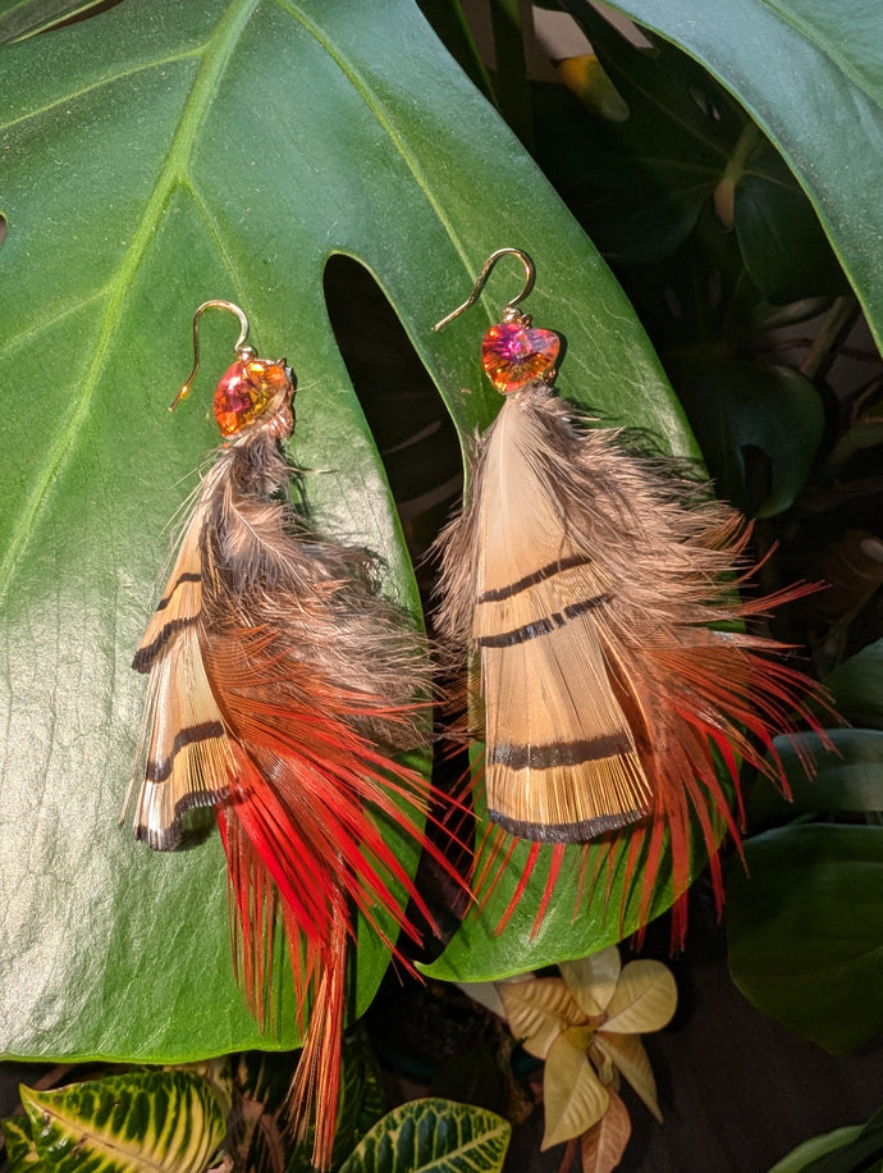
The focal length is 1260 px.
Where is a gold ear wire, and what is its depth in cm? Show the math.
Pixel: (196, 342)
Edges: (169, 410), (237, 306)
Span in pixels = √((237 - 169)² + (410 - 306)²) = 124 px
True span ≈ 1.9 cm
Depth = focal length × true span / span in pixels = 1260 × 1.9 / 124 = 19.3 cm
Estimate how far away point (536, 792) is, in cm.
16.4
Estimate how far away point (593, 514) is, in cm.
18.1
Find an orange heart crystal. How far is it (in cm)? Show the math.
Pixel: (517, 354)
Edges: (481, 364), (559, 342)
Span in pixels = √((559 - 481)² + (364 - 342)²) = 81 px
True span ≈ 1.2 cm
Depth = focal length × true span / span in pixels = 1260 × 1.2 / 81 = 18.7 cm
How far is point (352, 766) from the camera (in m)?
0.175
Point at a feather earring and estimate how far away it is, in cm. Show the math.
Pixel: (280, 724)
Edges: (223, 301), (325, 1165)
Span in pixels = √((325 - 223)² + (1165 - 301)²) = 870 px
True span ≈ 12.3 cm
Depth = focal length × true span / span in pixels = 1260 × 12.3 / 870 = 17.8 cm
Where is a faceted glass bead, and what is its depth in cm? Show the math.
Pixel: (250, 393)
Edges: (218, 420), (283, 364)
Span in pixels = √((283 - 218)² + (420 - 364)²) = 86 px
True span ≈ 1.3 cm
Depth = focal length × true span / span in pixels = 1260 × 1.3 / 86 = 19.0 cm
